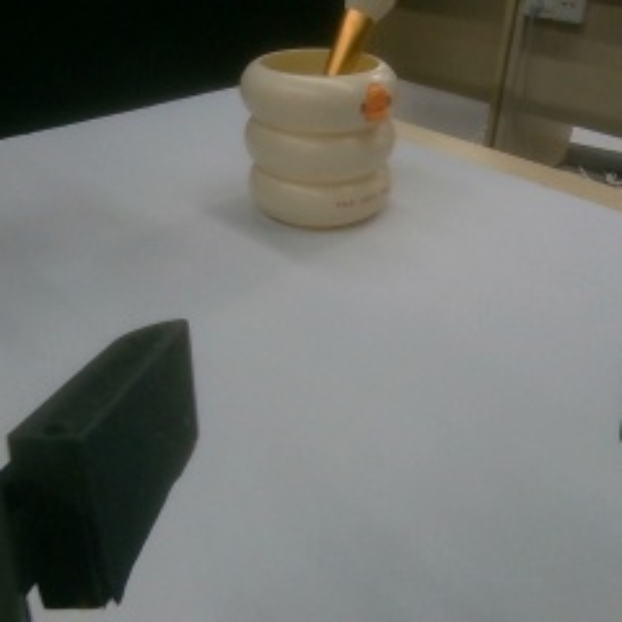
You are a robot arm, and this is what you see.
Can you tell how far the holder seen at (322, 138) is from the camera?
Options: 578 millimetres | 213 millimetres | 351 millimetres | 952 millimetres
351 millimetres
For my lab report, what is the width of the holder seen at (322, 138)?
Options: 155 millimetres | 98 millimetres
98 millimetres
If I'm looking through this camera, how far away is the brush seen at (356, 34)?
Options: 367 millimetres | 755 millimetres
367 millimetres
